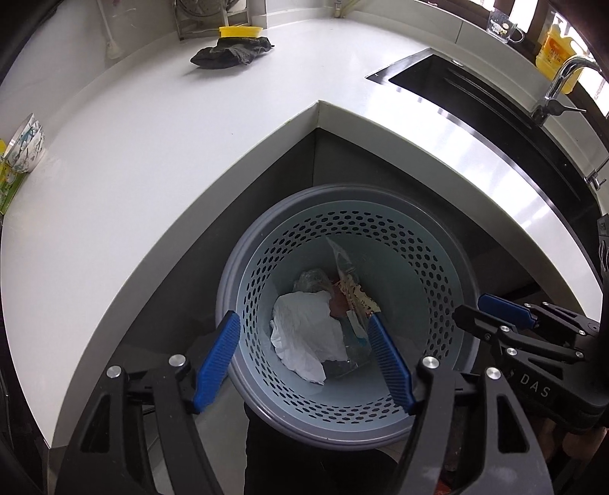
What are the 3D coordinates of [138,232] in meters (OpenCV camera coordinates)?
(-0.120, -0.016, 0.137)

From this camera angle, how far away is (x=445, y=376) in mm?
62

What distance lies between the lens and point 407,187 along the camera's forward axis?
9.06 inches

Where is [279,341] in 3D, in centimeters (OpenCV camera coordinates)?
(-3.6, 12.5, 32.1)

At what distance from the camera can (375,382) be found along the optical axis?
29.1 cm

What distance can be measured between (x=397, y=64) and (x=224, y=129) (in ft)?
1.01

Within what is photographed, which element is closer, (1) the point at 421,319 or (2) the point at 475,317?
(2) the point at 475,317

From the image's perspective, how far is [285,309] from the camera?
348 mm

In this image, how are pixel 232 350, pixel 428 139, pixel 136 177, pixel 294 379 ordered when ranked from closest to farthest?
pixel 232 350 < pixel 136 177 < pixel 428 139 < pixel 294 379

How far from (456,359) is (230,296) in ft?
0.76

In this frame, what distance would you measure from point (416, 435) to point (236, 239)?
223mm

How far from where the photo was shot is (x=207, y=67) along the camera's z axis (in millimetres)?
236

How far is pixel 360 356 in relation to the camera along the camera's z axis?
15.29 inches

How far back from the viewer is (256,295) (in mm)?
262

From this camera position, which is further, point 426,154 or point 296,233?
point 296,233

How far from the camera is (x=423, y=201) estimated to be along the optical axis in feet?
0.75

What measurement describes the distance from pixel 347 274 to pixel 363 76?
0.32 metres

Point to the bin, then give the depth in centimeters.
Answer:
(244,274), 21.6 centimeters
